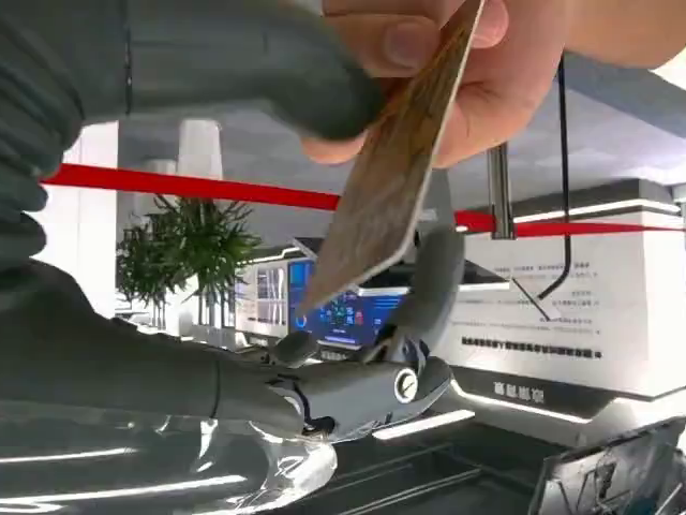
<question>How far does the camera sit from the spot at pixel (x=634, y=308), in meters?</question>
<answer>4.66</answer>
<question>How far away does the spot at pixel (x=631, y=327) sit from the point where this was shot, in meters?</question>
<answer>4.67</answer>
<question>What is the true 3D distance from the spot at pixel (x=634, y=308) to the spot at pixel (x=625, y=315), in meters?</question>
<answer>0.12</answer>
